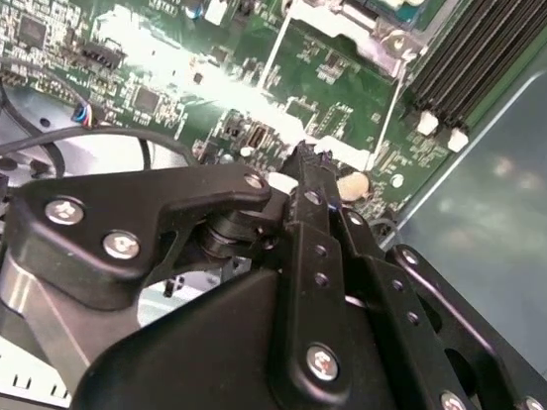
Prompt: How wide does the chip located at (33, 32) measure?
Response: In reality, the chip located at (33, 32) is 1.2 cm wide.

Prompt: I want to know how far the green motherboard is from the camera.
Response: From the lens, the green motherboard is about 18.3 cm away.

